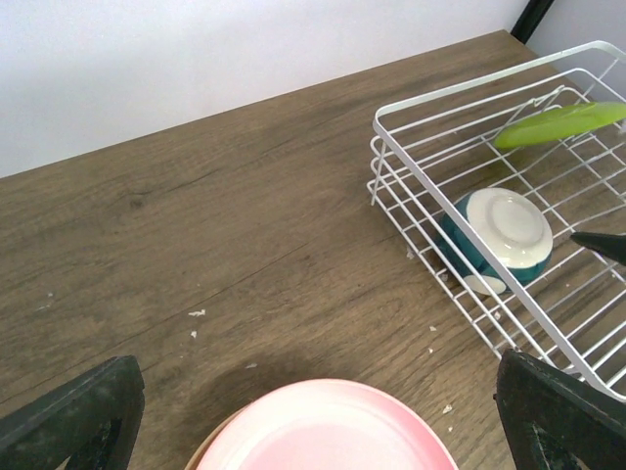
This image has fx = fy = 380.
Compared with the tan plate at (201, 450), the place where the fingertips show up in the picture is higher.
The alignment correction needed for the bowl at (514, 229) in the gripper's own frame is 188mm to the right and 74mm down.
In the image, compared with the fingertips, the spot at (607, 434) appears lower.
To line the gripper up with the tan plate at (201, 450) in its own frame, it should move 84mm to the left and 182mm down.
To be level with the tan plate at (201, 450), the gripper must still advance 112mm.
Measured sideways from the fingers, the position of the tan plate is 84mm to the left.
